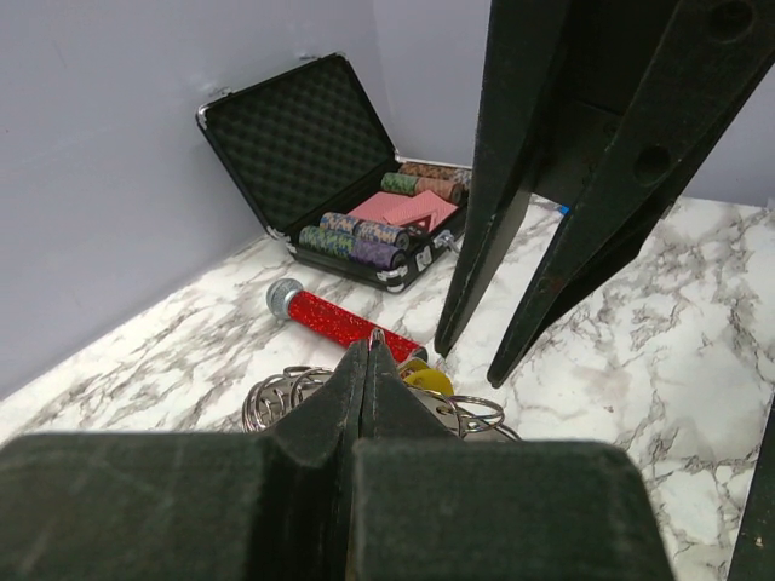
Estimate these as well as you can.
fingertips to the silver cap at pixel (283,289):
44.9 cm
